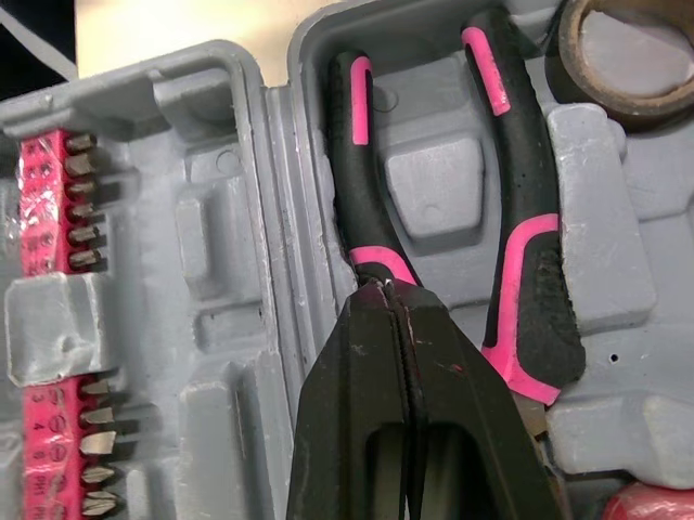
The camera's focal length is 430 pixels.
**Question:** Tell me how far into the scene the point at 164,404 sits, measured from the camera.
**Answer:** 0.12 meters

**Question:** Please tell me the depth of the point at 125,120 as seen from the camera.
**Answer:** 0.14 meters

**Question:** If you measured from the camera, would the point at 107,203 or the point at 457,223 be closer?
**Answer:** The point at 457,223

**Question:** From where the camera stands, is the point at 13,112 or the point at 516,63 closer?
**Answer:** The point at 516,63

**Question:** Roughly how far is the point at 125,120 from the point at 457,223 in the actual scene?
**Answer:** 0.11 meters

